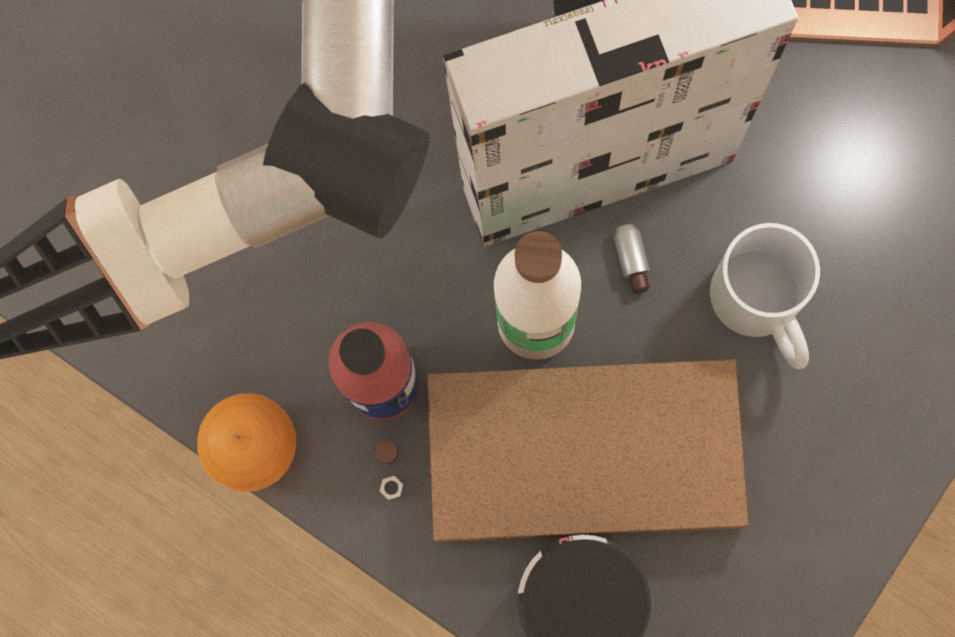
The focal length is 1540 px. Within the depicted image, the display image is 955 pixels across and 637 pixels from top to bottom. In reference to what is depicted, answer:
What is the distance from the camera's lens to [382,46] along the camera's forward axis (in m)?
0.878

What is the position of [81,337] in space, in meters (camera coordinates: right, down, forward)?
(-0.237, 0.011, 0.922)

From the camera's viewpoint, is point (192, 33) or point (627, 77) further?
point (192, 33)

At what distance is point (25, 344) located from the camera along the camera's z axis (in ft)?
3.032

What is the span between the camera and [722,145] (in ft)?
3.778

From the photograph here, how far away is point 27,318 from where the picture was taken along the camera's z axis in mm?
919

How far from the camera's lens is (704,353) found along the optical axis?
3.884 feet

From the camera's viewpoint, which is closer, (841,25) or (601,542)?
(601,542)

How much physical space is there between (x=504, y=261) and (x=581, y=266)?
0.527 feet

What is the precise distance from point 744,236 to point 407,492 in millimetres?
318

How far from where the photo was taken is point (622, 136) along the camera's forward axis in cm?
103.5

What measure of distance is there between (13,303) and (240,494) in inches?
29.44

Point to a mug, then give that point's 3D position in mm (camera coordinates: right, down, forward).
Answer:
(767,285), at (224, -26, 1188)

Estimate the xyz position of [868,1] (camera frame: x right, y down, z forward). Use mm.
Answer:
(310, -251, 1218)

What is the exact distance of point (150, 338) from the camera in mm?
1200

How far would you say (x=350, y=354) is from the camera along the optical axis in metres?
1.031

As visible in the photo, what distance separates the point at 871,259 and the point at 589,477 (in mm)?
282

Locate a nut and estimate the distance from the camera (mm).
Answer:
(386, 482), 1165 mm

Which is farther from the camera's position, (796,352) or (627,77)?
(796,352)
